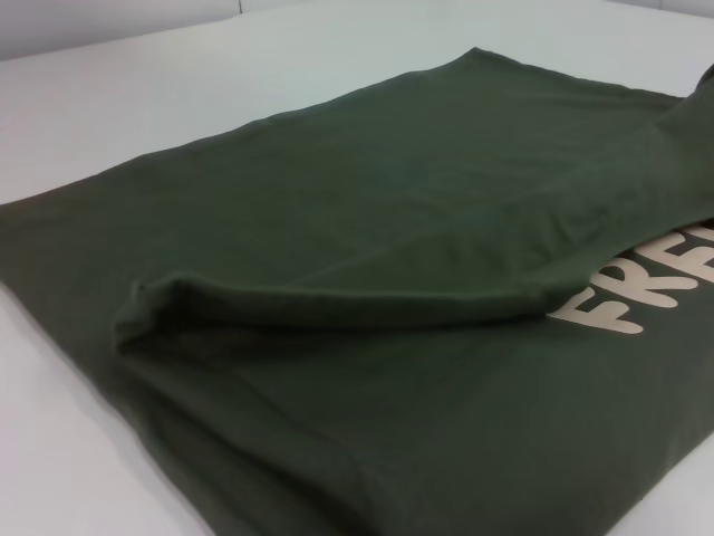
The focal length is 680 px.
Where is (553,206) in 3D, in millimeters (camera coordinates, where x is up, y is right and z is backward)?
(38, 118, -395)

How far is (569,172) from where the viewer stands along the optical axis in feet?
1.45

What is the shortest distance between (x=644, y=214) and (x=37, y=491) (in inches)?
13.08

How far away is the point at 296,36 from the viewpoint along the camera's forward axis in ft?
2.67

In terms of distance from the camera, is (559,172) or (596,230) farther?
(559,172)

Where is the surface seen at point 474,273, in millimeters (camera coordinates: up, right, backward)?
(0, 64, -348)

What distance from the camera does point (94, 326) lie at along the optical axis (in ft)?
1.06

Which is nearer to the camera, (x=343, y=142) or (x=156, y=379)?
(x=156, y=379)

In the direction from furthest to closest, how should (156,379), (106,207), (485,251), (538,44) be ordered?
(538,44)
(106,207)
(485,251)
(156,379)

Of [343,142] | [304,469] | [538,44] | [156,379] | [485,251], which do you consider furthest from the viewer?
[538,44]

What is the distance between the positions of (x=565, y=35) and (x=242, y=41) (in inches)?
14.45

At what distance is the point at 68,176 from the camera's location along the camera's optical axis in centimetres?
48.3

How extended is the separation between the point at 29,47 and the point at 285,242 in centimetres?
59.0

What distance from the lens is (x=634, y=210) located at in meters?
0.39

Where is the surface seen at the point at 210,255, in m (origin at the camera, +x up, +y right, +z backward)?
(0.010, -0.077, -0.378)

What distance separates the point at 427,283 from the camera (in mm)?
340

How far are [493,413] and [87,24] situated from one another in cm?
76.7

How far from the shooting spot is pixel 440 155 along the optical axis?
1.585 ft

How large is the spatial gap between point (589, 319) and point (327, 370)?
0.391ft

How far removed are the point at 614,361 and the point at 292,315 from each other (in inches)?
5.38

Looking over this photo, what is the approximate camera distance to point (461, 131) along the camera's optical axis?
20.56 inches

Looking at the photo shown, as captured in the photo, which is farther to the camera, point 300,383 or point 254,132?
point 254,132

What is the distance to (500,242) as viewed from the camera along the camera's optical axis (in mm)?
368
